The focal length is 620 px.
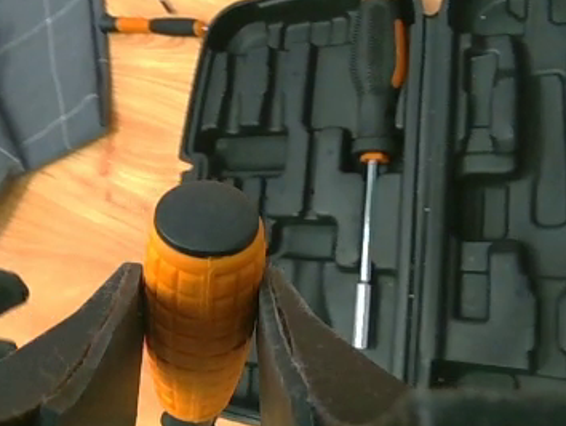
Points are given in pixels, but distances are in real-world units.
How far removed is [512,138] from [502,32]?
0.208ft

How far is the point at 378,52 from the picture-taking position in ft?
1.132

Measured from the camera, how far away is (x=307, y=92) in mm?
372

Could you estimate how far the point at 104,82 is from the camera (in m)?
0.467

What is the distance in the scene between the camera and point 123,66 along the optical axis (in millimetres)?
471

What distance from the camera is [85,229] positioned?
1.483 feet

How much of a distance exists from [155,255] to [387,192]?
0.749ft

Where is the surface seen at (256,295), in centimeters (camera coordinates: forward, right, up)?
(12.7, -0.6, -1.7)

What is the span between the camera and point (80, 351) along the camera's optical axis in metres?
0.090

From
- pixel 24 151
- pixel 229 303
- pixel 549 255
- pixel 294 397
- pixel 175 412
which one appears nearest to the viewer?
pixel 294 397

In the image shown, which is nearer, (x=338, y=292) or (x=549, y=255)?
(x=549, y=255)

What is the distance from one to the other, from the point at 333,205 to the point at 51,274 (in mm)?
236

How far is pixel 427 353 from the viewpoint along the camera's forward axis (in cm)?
30.3

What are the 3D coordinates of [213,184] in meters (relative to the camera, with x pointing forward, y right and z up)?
(0.130, -0.015, 0.006)

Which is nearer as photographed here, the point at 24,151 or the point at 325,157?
the point at 325,157

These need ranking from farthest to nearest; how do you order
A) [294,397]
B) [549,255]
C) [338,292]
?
[338,292] > [549,255] > [294,397]

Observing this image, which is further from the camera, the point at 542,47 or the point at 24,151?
the point at 24,151

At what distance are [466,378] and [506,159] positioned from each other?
0.110 m

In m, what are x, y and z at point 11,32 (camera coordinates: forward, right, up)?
(0.523, -0.238, 0.158)

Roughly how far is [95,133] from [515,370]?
319 millimetres

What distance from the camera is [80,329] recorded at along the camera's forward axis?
99mm

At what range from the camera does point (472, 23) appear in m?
0.342
